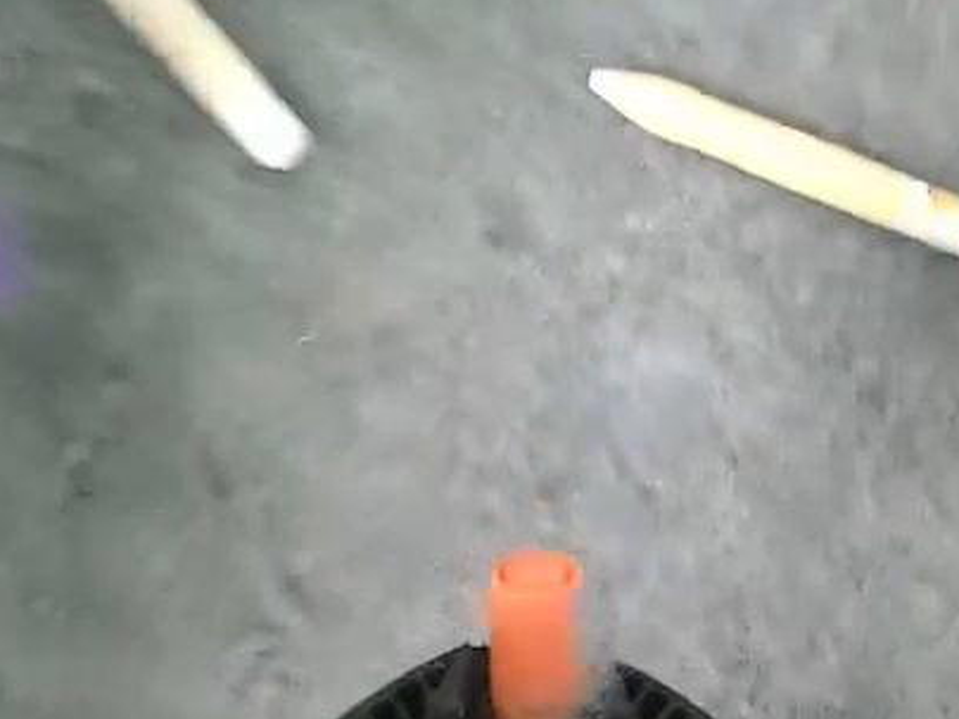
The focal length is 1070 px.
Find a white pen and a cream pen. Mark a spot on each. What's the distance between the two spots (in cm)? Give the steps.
White pen: at (183, 43), depth ≈ 21.5 cm
Cream pen: at (898, 193), depth ≈ 22.3 cm
Difference in the image plane ≈ 14.8 cm
Depth difference = 22.3 - 21.5 = 0.8 cm
Distance = √(difference in the image plane² + depth difference²) = √(14.8² + 0.8²) = 14.8 cm
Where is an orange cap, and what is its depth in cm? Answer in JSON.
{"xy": [537, 632], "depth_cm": 12.0}
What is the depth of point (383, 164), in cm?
22.5
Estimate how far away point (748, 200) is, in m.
0.229
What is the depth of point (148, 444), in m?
0.237
